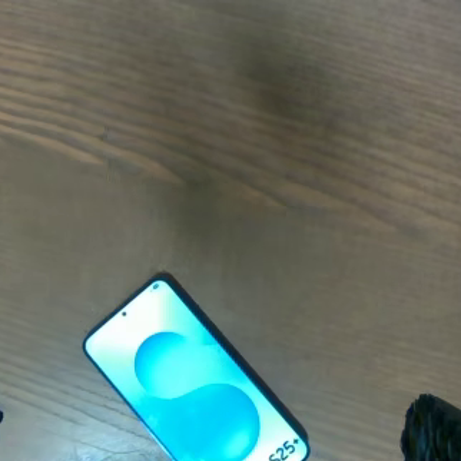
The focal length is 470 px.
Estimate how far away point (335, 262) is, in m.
0.334
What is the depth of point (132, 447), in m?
0.313
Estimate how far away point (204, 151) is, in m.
0.344
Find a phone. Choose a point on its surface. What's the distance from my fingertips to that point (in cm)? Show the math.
Where the fingertips would meet: at (193, 422), depth ~ 9.5 cm
Phone: at (218, 421), depth ~ 30.8 cm
Forward = object depth - fingertip depth = 30.8 - 9.5 = 21.3 cm
Right of the fingertips ~ 1.4 cm
Down from the fingertips ~ 7.5 cm
Total distance = sqrt(forward**2 + right**2 + down**2) = sqrt(21.3**2 + 1.4**2 + 7.5**2) = 22.6 cm
